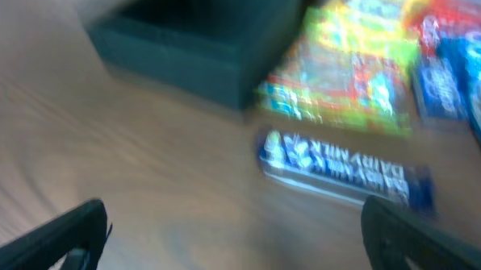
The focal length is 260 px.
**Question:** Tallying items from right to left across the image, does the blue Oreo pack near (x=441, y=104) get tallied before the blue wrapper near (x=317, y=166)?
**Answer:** yes

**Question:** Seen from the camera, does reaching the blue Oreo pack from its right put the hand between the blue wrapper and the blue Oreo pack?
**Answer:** no

